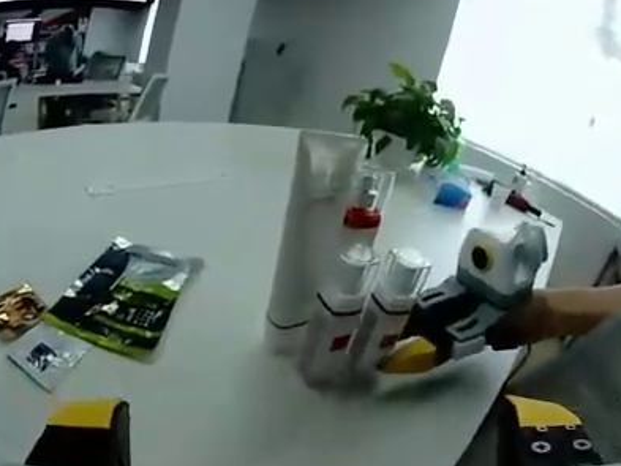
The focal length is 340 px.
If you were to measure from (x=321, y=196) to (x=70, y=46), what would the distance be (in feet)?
14.930

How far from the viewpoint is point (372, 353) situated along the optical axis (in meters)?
0.255

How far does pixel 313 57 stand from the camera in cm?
303.4

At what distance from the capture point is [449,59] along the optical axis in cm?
221.0

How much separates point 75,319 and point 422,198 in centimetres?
85.6

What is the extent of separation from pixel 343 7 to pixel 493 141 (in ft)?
6.261

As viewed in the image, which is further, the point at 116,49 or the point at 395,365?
the point at 116,49

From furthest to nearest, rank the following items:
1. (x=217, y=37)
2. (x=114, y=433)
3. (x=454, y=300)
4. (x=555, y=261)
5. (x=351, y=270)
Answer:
(x=217, y=37)
(x=555, y=261)
(x=454, y=300)
(x=351, y=270)
(x=114, y=433)

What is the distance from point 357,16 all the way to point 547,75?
175.2 centimetres

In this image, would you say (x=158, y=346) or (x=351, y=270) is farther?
(x=158, y=346)

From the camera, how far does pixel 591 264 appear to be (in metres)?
1.670

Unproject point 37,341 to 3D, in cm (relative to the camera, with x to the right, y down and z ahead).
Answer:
(-23.2, 8.7, 20.1)

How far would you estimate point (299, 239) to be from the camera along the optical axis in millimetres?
234

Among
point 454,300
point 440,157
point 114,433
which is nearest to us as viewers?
point 114,433

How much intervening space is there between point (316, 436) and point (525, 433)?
178 mm

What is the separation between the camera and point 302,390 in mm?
247

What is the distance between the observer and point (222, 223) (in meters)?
0.473

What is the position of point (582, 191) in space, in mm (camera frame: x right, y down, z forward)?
(1832, -312, 1702)

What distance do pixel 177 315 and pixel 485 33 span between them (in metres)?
2.731

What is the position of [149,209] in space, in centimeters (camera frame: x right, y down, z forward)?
(-24.0, -3.8, 45.8)

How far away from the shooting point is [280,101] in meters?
3.420

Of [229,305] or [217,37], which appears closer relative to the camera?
[229,305]

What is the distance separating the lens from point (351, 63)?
9.079ft
